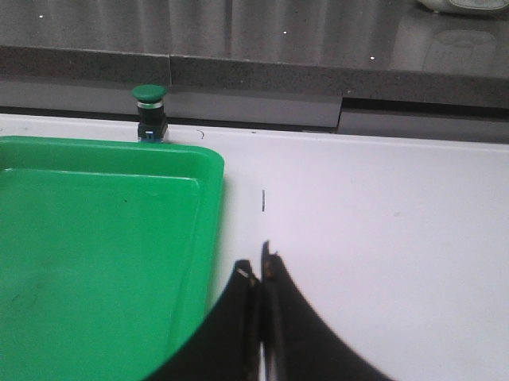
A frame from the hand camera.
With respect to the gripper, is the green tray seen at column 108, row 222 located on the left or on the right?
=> Left.
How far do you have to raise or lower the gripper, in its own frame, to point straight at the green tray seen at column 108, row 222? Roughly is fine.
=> Down 0.09 m.
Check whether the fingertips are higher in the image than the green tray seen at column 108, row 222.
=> No.
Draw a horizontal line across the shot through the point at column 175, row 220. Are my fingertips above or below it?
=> Below.
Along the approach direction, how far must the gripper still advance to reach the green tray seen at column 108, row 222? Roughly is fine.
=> 0.22 m.
